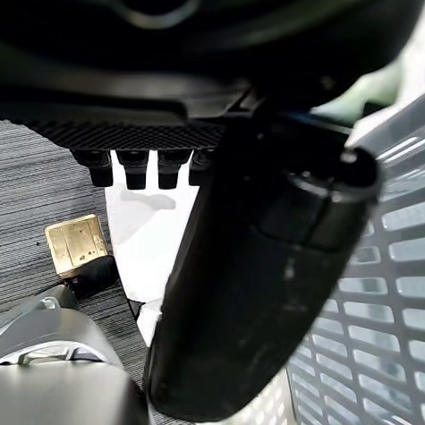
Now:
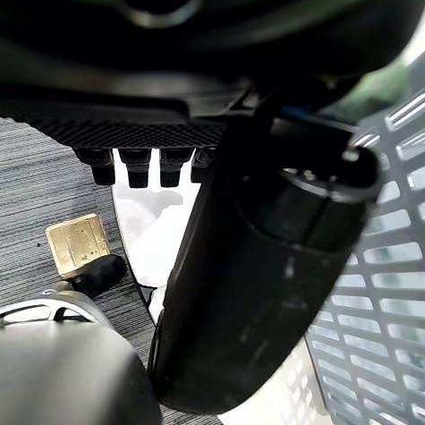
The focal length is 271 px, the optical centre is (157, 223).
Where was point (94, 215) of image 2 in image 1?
[93, 216]
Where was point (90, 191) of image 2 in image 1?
[90, 192]
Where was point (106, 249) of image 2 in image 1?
[104, 249]
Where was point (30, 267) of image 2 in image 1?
[29, 265]
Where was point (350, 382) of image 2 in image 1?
[318, 398]
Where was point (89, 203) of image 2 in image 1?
[89, 204]
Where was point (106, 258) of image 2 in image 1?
[103, 258]
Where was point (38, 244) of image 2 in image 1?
[38, 243]
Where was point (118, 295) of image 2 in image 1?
[114, 295]
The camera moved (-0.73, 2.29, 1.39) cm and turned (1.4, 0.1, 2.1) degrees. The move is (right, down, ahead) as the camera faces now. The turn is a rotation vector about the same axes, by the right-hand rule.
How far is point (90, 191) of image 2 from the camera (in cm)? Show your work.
Match in image 1: (90, 192)
Lens distortion: small
Corrected for the turn = (90, 192) rotated by (-1.4, -0.1, -2.1) degrees = (89, 201)
Disparity in y = 201 - 191 = 10 px
Pixels from centre = 201 - 223 = -22 px
Depth = (focal length × move down - pixels from centre × move ahead) / disparity = (271 × 2.29 - (-22) × 1.39) / 10 = (620.59 - (-30.58)) / 10 = 651.17 / 10 = 65.1 cm
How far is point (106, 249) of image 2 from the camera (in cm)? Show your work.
Match in image 1: (104, 249)
Lens distortion: small
Corrected for the turn = (104, 249) rotated by (-1.4, -0.1, -2.1) degrees = (104, 258)
Disparity in y = 258 - 249 = 9 px, too small to triangulate
Depth ≈ 62.6 cm
